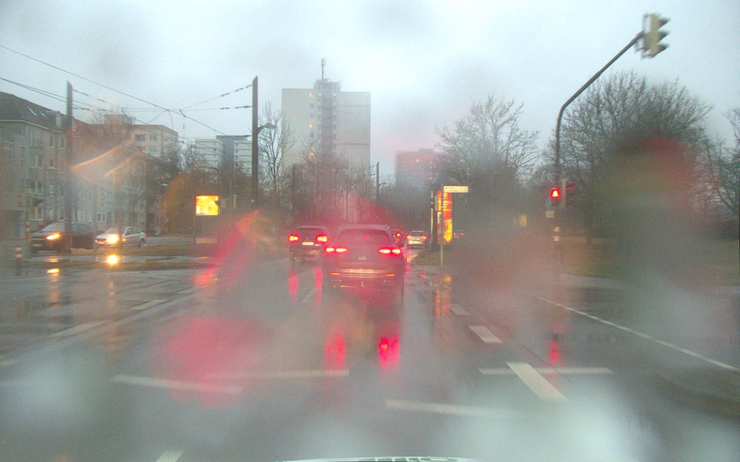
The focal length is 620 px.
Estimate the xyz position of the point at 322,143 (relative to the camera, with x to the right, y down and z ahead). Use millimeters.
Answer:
(-3965, -5851, 45720)

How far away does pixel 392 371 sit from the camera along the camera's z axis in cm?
1279

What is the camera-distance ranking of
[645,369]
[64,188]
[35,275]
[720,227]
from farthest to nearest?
1. [720,227]
2. [64,188]
3. [35,275]
4. [645,369]

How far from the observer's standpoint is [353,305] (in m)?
12.9

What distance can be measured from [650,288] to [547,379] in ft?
44.9

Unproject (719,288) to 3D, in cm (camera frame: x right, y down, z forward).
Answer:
(1015, 173, 1839)

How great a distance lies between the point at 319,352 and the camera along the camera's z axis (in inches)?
499

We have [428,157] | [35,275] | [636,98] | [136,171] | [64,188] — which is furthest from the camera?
[636,98]

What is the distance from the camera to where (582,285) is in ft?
63.7

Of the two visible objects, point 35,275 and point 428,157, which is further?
point 428,157

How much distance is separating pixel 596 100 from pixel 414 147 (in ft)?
77.8

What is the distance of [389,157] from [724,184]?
3591 cm

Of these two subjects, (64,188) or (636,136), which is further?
(636,136)

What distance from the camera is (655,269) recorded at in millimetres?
24289

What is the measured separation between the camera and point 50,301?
21184mm

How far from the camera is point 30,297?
2086 centimetres

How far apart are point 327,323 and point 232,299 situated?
611 inches

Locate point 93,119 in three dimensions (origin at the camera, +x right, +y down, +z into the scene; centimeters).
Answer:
(-1579, -574, 3481)

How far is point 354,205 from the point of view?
42.7 ft

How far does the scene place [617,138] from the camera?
123ft

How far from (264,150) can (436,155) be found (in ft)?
39.6

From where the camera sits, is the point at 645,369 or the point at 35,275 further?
the point at 35,275

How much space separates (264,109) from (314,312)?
24.3m
